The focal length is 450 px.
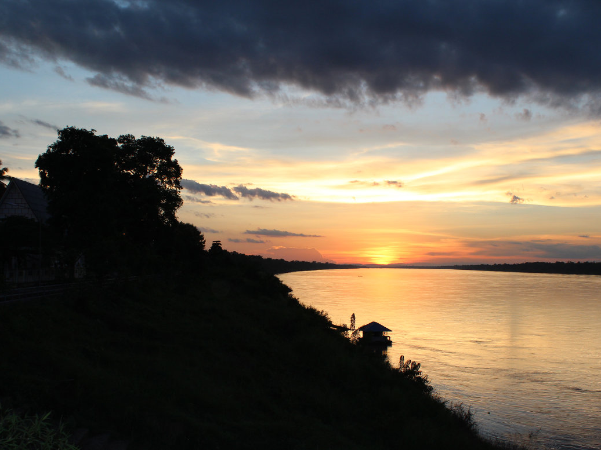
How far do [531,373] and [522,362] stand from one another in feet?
12.4

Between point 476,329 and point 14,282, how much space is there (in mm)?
50999

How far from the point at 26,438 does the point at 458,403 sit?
88.1ft

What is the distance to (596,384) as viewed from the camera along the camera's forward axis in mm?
33366

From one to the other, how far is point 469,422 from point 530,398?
36.2ft

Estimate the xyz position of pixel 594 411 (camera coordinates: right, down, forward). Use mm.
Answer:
(18529, 11751, 27589)

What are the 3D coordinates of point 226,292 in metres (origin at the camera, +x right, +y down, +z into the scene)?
(-8.25, 7.61, 50.52)

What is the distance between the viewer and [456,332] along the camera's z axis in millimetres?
54860

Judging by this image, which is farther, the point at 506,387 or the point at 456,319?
the point at 456,319

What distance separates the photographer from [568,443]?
74.7 ft

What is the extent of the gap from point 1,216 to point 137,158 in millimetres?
12813

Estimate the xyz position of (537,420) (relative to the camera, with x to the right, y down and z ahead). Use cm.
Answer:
(1399, 1154, 2599)

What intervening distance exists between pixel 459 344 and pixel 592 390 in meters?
16.3

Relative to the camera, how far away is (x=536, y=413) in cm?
2727

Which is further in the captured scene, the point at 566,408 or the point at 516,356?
the point at 516,356

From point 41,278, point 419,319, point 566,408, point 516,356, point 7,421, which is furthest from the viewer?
point 419,319

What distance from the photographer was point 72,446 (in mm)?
6163

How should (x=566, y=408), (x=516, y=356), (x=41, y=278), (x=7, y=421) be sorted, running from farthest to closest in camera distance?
(x=516, y=356)
(x=41, y=278)
(x=566, y=408)
(x=7, y=421)

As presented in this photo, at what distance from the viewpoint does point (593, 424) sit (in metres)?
25.4

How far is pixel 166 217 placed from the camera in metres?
46.1

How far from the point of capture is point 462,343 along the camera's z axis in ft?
158

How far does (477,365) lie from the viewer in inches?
1520

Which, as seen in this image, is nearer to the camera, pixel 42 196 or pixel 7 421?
pixel 7 421
